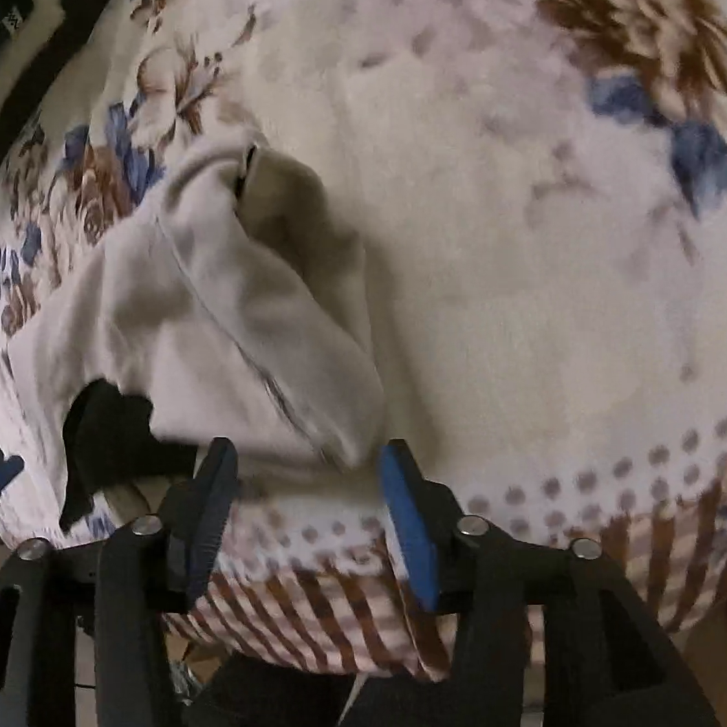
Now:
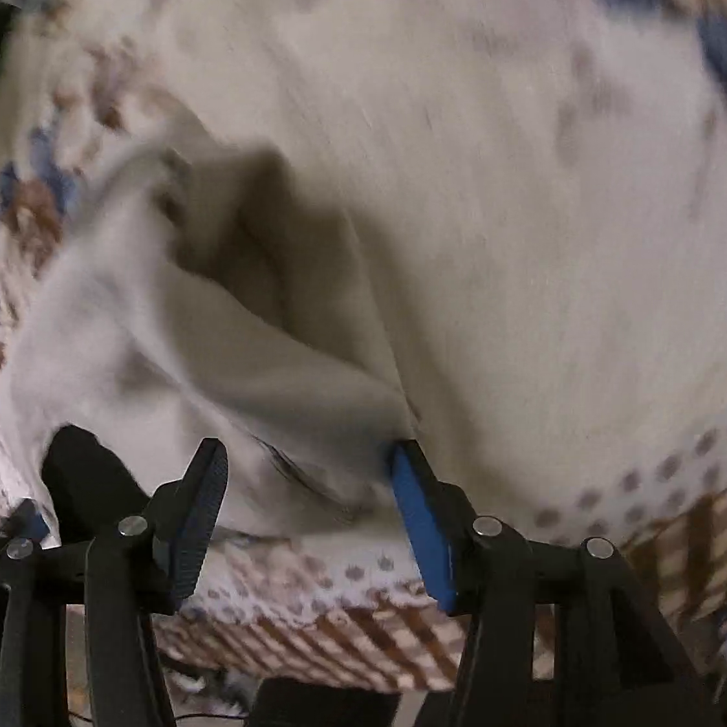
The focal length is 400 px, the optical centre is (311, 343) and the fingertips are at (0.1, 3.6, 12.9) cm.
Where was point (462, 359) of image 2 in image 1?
[427, 360]
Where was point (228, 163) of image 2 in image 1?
[287, 171]
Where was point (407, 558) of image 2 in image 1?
[357, 525]
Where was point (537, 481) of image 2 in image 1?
[472, 470]
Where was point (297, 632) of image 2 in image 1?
[246, 590]
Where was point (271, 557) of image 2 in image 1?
[242, 510]
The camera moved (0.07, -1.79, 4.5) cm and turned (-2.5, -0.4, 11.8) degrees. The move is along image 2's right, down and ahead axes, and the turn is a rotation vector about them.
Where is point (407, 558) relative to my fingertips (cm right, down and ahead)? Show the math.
Same point in image 1: (357, 525)
Lens distortion: too large to triangulate
Estimated depth ≈ 17.2 cm
Right of the camera ≈ 4.7 cm
Down from the camera ≈ 10.6 cm
From the fingertips = (right, down, depth) - fingertips = (4.7, 10.6, 17.2) - (0.1, 3.6, 12.9) = (4.6, 7.0, 4.3) cm
If I closed now, would that point be between the fingertips? no
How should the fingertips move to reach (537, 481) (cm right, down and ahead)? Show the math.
Same point in image 1: (472, 470)
Lens distortion: too large to triangulate
Estimated depth ≈ 13.6 cm
Right of the camera ≈ 9.1 cm
Down from the camera ≈ 5.6 cm
From the fingertips = (right, down, depth) - fingertips = (9.1, 5.6, 13.6) - (0.1, 3.6, 12.9) = (9.0, 2.0, 0.7) cm
If I closed now, would that point be between the fingertips? no
